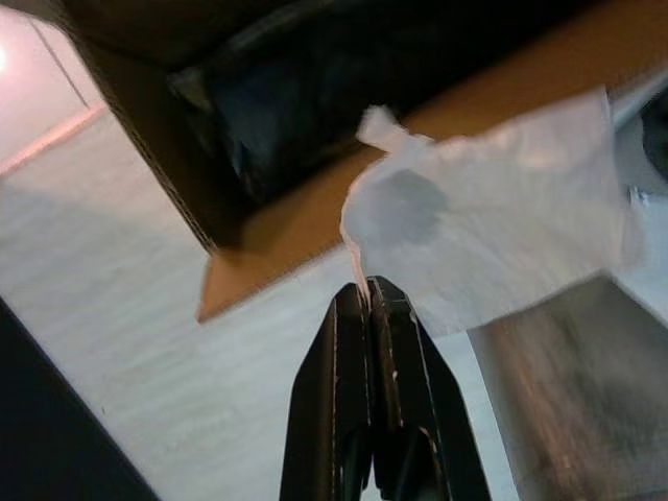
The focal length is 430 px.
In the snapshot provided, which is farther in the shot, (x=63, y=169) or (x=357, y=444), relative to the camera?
(x=63, y=169)

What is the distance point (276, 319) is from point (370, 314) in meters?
0.722

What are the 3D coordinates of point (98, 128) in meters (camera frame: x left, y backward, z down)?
(0.404, -0.716, -0.204)

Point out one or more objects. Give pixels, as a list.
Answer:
- thin white sheet (491,230)
- black liner (283,115)
- cardboard box (261,262)

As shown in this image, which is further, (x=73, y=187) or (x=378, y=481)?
(x=73, y=187)

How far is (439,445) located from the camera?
62mm

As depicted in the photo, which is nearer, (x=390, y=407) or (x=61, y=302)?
(x=390, y=407)

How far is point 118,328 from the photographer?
2.722 ft

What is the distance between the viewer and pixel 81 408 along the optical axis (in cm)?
89.0

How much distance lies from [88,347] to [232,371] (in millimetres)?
298

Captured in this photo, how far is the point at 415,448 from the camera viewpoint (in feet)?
0.209

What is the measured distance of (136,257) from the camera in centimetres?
78.7

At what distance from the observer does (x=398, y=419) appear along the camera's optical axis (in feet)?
0.214

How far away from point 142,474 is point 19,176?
64.0 cm

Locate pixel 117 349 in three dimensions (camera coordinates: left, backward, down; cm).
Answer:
(43.6, -84.0, 19.8)

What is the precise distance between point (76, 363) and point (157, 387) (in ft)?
0.567

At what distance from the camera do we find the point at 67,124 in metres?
0.691

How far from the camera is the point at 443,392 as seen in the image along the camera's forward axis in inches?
2.78
